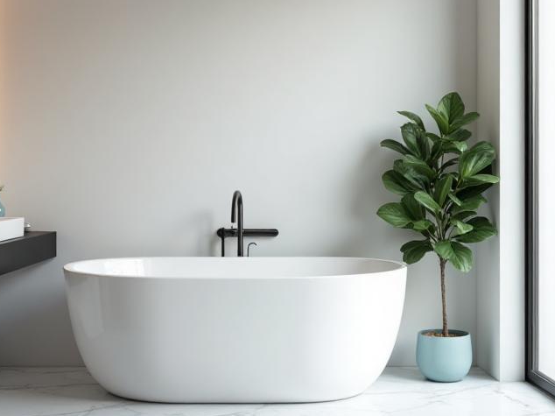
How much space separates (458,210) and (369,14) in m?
1.14

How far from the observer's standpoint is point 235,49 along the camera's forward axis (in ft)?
12.1

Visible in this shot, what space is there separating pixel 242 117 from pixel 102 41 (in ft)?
2.75

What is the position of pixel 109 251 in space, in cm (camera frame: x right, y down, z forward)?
(-88, 23, 369)

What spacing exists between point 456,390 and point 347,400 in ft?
1.86

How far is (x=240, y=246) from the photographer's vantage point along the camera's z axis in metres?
3.55

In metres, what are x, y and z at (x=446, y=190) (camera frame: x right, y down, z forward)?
(0.78, -0.08, 3.32)

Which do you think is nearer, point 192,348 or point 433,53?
point 192,348

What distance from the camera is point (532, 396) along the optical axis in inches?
125

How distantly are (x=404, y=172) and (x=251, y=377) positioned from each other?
1250mm

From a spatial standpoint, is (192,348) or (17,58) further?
(17,58)

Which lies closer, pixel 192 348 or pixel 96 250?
pixel 192 348

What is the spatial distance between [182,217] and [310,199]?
26.7 inches

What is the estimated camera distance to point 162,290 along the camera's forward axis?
111 inches

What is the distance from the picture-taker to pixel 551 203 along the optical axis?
3.20 m

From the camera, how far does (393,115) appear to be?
147 inches

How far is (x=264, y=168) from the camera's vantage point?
12.2 ft

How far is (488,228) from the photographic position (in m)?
3.39

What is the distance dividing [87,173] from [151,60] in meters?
0.68

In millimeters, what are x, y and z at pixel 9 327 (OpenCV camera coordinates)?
(-1406, 629, 3674)

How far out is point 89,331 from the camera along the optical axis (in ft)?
9.61
